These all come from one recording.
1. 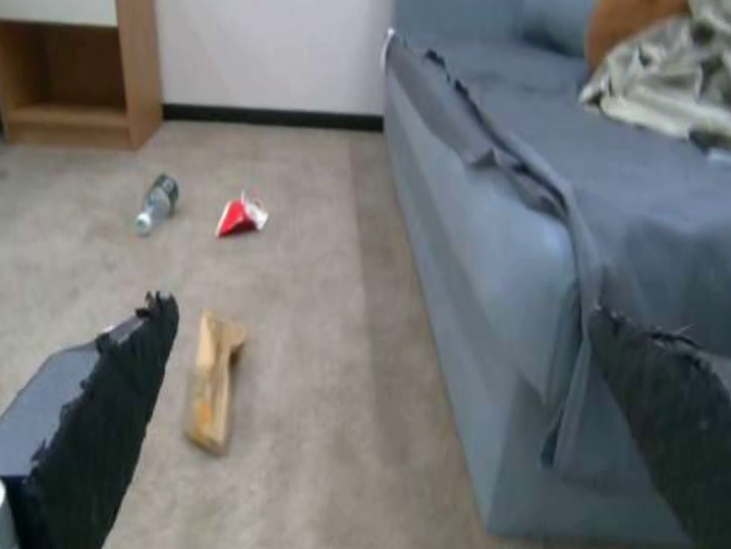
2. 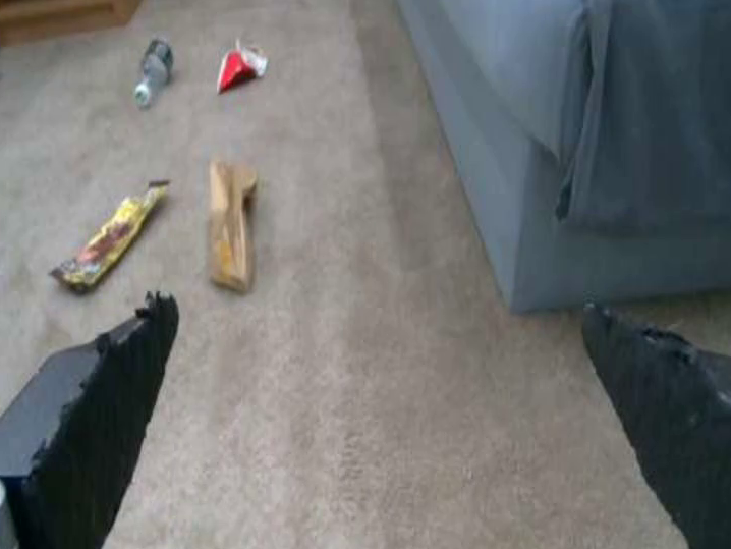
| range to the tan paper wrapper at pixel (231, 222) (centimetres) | 67 |
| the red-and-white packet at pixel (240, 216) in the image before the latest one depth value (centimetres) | 116 |
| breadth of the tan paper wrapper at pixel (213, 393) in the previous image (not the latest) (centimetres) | 6 |
